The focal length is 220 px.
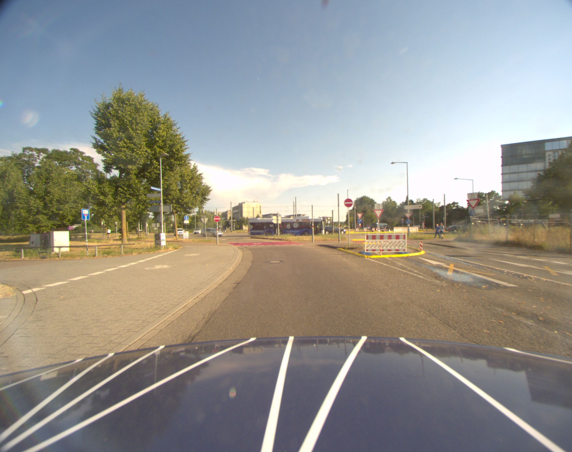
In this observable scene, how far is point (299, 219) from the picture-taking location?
33301 millimetres

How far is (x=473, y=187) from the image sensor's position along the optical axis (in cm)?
3744

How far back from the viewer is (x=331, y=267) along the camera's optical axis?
8.71m

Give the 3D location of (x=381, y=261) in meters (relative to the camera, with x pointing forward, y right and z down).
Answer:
(10.09, 4.57, 1.68)

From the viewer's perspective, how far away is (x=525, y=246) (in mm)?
12240

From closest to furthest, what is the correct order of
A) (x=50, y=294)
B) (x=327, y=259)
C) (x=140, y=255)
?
(x=50, y=294), (x=327, y=259), (x=140, y=255)

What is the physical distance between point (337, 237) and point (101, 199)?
21.5 metres

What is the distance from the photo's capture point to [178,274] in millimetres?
8028

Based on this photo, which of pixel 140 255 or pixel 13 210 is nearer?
pixel 140 255

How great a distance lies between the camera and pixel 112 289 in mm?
6157

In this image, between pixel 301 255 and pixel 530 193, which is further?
pixel 530 193

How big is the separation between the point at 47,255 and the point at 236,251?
1071 cm

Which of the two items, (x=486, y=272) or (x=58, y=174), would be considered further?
(x=58, y=174)

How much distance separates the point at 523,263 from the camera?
29.1ft

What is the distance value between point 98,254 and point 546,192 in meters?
58.2

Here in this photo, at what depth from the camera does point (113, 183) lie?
15.9m

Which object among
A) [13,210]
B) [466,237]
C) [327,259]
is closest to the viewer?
[327,259]

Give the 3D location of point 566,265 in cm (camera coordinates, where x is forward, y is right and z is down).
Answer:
(863, 1171, 163)

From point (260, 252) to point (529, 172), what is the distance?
334ft

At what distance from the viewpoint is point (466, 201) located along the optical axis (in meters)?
15.0

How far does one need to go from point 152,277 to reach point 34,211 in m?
27.9

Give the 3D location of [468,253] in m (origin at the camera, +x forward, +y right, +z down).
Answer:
(12.48, 10.89, 1.62)

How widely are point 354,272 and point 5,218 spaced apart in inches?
1512
